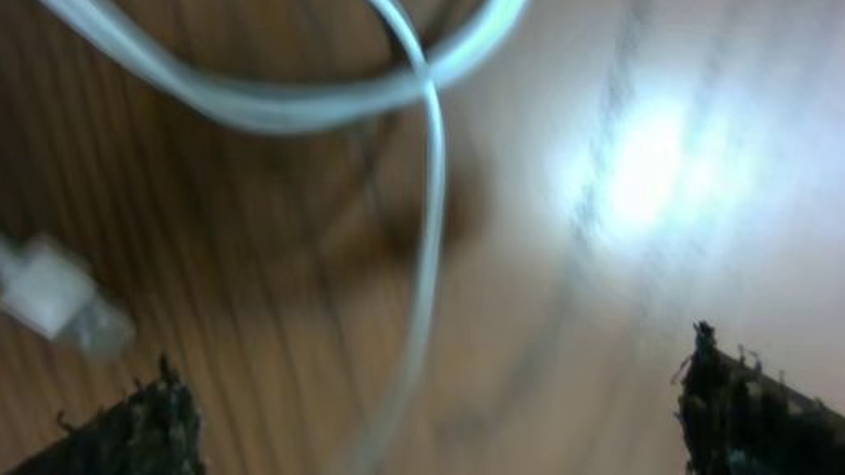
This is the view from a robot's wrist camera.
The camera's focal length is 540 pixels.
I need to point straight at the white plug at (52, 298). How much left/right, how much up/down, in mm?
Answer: Left 85 millimeters, up 3 millimeters
